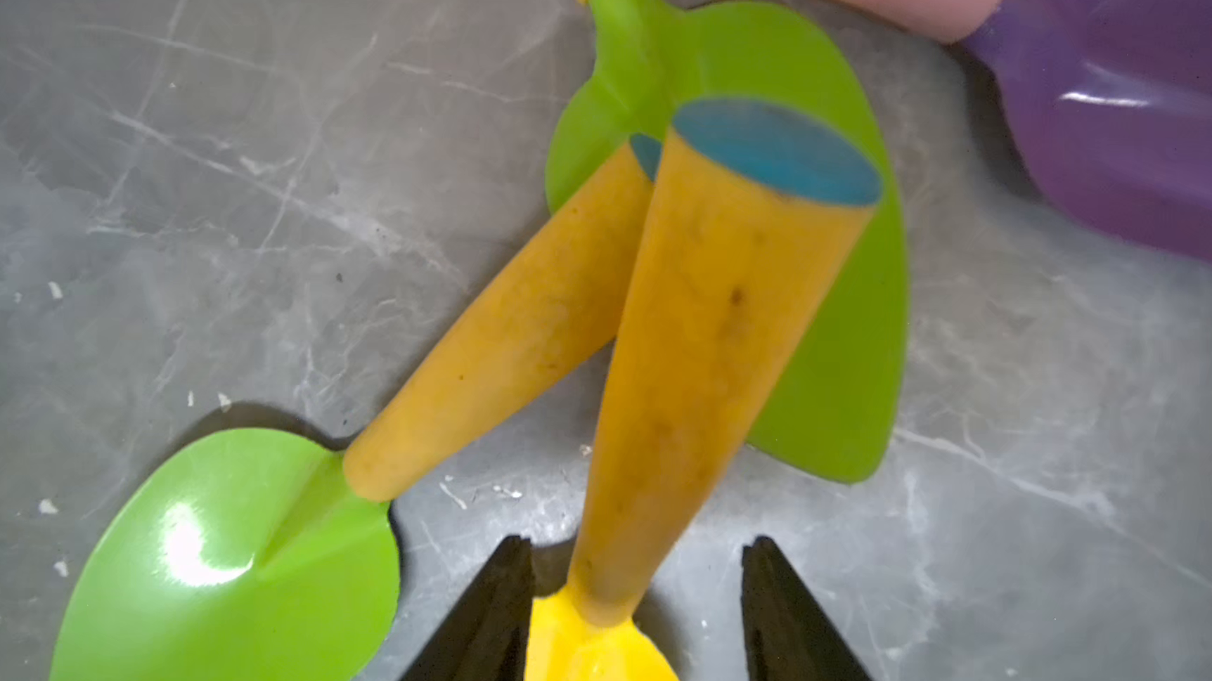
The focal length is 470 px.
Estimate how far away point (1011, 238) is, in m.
0.111
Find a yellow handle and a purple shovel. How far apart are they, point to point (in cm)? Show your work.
Yellow handle: pixel (541, 317), depth ~ 9.2 cm
Purple shovel: pixel (1132, 41), depth ~ 9.7 cm
Offset across the image ~ 13.1 cm
Depth offset = 9.7 - 9.2 = 0.5 cm
Total distance = sqrt(offset across the image**2 + depth offset**2) = sqrt(13.1**2 + 0.5**2) = 13.1 cm
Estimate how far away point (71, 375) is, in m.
0.130
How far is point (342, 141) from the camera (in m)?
0.117
